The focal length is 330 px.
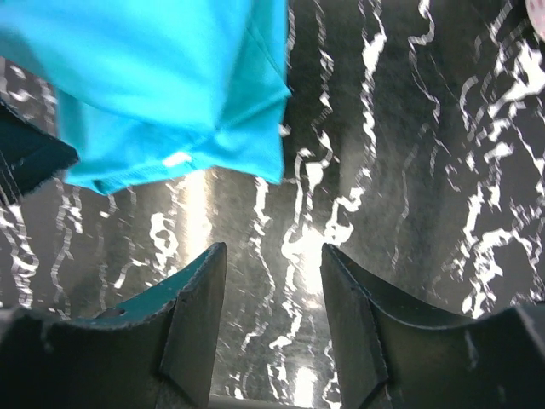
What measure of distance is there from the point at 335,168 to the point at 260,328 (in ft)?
0.586

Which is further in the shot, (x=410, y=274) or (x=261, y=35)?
(x=410, y=274)

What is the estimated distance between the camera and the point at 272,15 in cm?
26.2

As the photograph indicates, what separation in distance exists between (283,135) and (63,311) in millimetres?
304

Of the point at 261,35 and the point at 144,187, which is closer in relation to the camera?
the point at 261,35

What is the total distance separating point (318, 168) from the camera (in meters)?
0.298

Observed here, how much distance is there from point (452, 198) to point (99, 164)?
1.049 feet

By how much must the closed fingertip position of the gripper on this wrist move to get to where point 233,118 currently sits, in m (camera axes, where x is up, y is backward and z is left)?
(0.091, -0.119, 0.032)

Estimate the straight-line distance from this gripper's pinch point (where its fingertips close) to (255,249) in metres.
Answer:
0.174

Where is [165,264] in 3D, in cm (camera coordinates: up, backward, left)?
(-5.7, -33.4, 11.1)

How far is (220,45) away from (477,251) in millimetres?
278

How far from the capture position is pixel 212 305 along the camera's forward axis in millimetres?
119

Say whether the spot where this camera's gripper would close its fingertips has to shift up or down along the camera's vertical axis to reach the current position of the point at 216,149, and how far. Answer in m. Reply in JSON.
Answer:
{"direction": "up", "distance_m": 0.068}

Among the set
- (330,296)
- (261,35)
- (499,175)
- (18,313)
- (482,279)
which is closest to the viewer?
(18,313)

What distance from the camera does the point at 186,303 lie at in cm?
8.6

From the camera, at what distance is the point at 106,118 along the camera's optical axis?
302 millimetres

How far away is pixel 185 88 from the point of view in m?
0.229

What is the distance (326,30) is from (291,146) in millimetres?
99

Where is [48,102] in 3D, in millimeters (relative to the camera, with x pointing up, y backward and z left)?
(98, -308, 212)

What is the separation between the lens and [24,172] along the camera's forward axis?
230 mm

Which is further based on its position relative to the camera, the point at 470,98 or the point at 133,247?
the point at 133,247

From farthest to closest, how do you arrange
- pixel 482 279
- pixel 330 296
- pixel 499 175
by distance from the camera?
pixel 482 279, pixel 499 175, pixel 330 296

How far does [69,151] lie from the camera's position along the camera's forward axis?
0.897 feet

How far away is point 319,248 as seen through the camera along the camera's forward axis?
315mm

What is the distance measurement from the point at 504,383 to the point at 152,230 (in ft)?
1.069

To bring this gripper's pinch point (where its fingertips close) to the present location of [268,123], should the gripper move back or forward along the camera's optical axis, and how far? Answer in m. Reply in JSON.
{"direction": "forward", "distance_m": 0.122}

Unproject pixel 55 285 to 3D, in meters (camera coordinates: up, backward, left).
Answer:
(-0.083, -0.353, 0.236)
